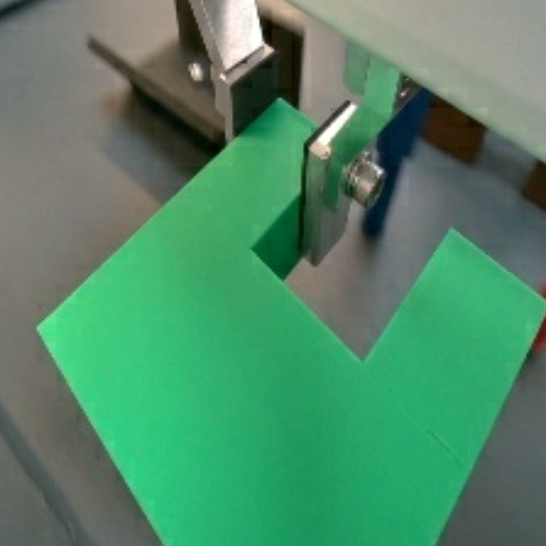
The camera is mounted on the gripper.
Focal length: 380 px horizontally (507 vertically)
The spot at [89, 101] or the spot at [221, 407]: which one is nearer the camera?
The spot at [221, 407]

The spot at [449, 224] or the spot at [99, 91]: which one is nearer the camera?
The spot at [449, 224]

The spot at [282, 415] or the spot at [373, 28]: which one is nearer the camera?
The spot at [373, 28]

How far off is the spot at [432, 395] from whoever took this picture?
About 101 millimetres

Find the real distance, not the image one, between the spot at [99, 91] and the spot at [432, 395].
About 291 millimetres

